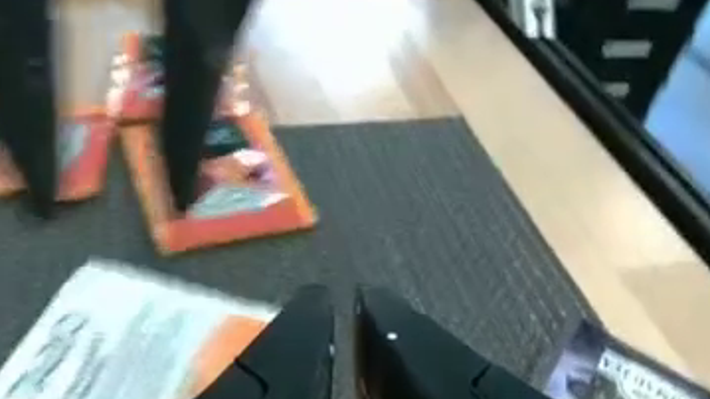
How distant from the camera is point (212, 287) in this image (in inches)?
9.19

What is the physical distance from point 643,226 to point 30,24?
267 mm

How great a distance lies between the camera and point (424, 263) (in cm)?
26.2

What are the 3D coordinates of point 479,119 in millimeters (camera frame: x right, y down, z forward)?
(65, -42, 349)

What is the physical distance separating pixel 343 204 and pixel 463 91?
125mm

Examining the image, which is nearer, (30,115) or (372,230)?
(30,115)

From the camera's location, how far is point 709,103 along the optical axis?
208.3cm

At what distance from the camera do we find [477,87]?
1.218ft

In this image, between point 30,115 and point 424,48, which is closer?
point 30,115

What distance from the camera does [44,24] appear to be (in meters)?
0.158

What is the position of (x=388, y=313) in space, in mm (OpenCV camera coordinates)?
(4, 16, 92)

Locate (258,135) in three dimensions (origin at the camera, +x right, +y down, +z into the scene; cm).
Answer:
(-4.6, -3.0, 29.9)

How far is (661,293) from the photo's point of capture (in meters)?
0.275

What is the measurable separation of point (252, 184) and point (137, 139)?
0.198 feet

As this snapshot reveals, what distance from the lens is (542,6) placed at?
427 mm

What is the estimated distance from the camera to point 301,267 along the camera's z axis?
0.249m

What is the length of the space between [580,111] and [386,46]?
4.59 inches

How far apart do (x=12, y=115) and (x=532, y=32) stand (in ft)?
1.166

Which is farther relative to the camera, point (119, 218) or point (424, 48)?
point (424, 48)

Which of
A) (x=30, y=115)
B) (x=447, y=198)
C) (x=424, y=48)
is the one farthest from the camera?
(x=424, y=48)

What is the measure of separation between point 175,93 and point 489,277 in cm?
16.7

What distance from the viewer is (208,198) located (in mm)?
261

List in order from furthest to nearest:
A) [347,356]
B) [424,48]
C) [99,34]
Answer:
[424,48]
[99,34]
[347,356]
